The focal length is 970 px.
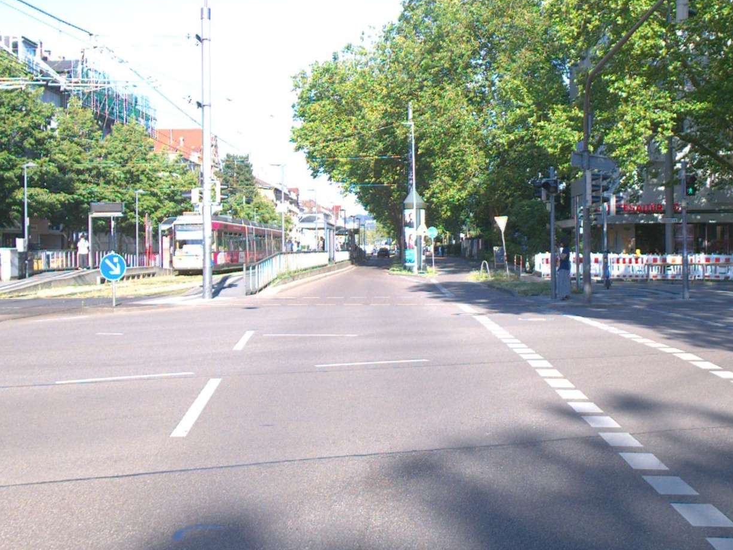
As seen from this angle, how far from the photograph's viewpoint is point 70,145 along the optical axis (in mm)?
75727

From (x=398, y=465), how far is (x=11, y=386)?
16.5ft

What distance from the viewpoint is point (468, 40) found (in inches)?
2591

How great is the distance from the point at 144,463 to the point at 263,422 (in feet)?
4.89

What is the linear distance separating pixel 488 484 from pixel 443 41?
63703 mm

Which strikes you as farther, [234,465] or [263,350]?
[263,350]

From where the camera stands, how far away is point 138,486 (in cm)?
604

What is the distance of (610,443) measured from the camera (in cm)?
719

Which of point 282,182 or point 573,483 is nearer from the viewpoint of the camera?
point 573,483

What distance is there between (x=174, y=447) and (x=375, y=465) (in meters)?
1.51

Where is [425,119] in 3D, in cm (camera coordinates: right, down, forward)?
(395, -990, 6448)

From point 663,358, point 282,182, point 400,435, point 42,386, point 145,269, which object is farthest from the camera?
point 145,269

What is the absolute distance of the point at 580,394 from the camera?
9.56 metres

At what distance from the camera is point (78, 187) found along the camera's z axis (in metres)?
75.7

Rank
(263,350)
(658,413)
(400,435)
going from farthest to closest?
(263,350), (658,413), (400,435)

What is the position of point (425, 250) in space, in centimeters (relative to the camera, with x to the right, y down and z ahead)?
(386, -150, 6283)

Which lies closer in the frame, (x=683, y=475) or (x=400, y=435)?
(x=683, y=475)

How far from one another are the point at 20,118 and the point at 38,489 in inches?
2309

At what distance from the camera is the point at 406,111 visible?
236ft

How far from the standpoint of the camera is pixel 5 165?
199ft

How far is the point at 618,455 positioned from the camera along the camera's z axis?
6893mm

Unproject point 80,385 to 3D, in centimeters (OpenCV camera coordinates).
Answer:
(-291, 107, 1000)

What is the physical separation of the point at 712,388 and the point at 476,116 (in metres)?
56.7
